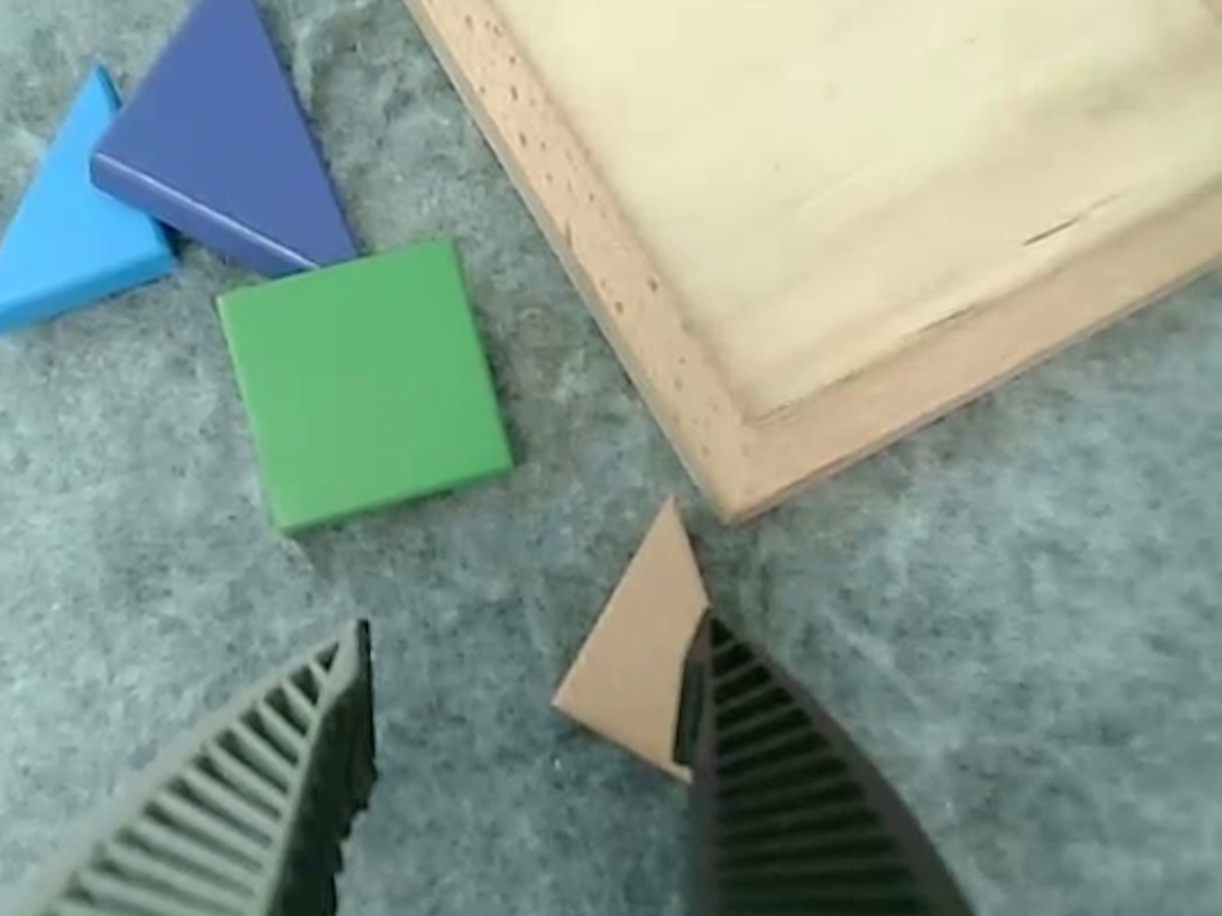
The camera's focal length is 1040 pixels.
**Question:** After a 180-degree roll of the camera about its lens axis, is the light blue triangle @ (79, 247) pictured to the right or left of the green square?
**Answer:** right

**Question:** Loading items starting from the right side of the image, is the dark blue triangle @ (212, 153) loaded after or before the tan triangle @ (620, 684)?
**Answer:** after

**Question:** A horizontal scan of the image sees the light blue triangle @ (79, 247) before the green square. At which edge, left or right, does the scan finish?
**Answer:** right

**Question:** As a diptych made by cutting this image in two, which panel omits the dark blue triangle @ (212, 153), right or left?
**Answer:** right

